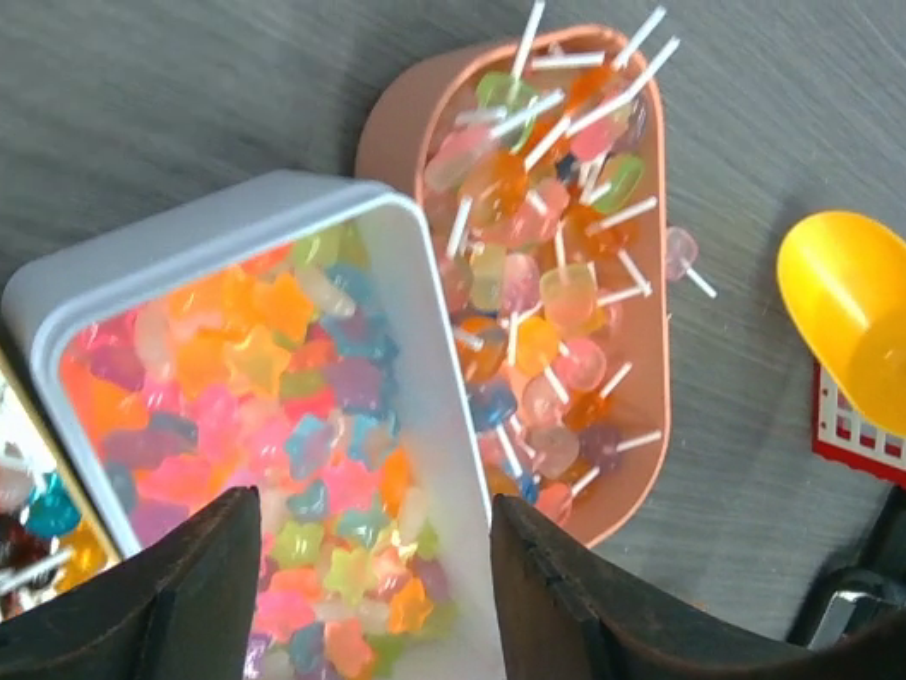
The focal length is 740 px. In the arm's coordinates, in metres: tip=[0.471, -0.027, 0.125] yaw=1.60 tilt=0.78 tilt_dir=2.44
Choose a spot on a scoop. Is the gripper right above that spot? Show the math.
Scoop: pixel (901, 351)
Where the gripper would land: (214, 400)
Gap right in the image ≈ 0.327 m
Gap up in the image ≈ -0.019 m, after correcting for the viewing angle (in raw pixels, the point is above the landing spot)
Image right, in the arm's axes = (cos(yaw), sin(yaw)) = (cos(1.60), sin(1.60)) = (-0.029, 1.000)
Image up, in the arm's axes = (-sin(yaw), cos(yaw)) = (-1.000, -0.029)
Move = gap right × image right + gap up × image up = 0.327 × (-0.029, 1.000) + (-0.019) × (-1.000, -0.029) = (0.010, 0.328) m
Target = tip + move = (0.471, -0.027) + (0.010, 0.328) = (0.481, 0.301) m
Length of the move = √(0.010² + 0.328²) = 0.328 m
Lined up (within 0.02 m)? 0.328 ≥ 0.02, so no
